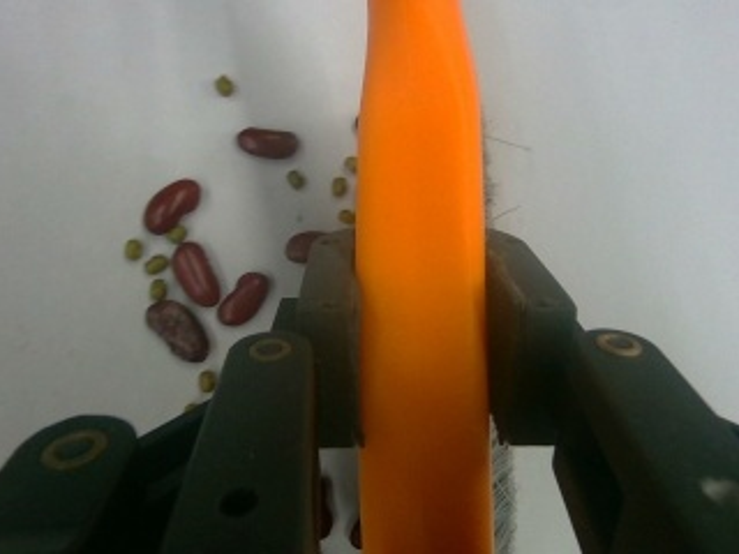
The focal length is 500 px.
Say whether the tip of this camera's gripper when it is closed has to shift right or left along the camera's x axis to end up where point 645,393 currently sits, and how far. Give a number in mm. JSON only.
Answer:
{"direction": "right", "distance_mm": 21}

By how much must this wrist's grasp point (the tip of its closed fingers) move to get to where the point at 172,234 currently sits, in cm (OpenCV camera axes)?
(-5.9, -1.7, 1.2)

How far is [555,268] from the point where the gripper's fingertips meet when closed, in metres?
0.064

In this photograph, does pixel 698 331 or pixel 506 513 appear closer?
pixel 506 513

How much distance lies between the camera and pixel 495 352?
0.242 ft

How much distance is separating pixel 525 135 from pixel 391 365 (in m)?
0.113

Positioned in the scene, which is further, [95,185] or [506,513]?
[506,513]

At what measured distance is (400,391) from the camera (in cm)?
7.0

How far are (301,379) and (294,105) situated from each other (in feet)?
0.317

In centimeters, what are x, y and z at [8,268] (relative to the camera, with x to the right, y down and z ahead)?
(-8.2, -0.2, 11.5)

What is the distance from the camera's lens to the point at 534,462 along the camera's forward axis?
0.482ft

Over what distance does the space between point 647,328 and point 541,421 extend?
0.372 ft

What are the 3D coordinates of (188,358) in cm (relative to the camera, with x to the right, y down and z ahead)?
(-4.4, 2.0, 12.2)

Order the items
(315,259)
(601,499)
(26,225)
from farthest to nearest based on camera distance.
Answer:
(26,225) > (315,259) > (601,499)

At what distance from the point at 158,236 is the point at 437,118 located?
0.082 m

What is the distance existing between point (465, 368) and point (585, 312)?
103 mm

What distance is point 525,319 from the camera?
0.067 m

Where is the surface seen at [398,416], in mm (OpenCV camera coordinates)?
(4, 20, 70)

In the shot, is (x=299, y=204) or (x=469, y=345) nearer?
(x=469, y=345)

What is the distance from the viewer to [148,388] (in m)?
0.121

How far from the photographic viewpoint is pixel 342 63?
14.1 centimetres

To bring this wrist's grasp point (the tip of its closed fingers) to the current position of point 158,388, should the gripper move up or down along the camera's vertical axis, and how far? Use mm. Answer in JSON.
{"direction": "down", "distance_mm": 21}

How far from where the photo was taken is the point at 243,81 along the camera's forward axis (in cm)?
13.3

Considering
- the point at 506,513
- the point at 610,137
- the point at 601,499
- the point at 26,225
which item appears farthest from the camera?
the point at 610,137

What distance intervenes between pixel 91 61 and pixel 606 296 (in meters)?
0.160

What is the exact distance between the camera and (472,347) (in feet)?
0.233

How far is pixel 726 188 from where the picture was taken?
179 millimetres
